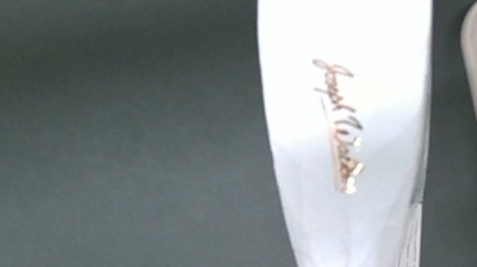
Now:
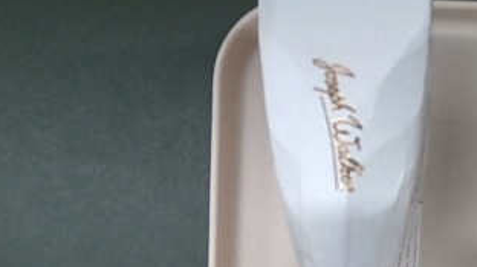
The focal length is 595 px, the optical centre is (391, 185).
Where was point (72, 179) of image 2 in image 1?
hidden
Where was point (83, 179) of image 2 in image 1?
hidden
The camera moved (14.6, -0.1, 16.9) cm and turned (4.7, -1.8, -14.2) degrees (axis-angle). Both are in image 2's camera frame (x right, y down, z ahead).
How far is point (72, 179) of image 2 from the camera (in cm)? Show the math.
Match in image 1: hidden, so can't triangulate
Depth by eye: about 24.5 cm
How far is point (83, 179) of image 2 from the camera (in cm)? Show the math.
Match in image 1: hidden, so can't triangulate
Depth by eye: about 24.5 cm
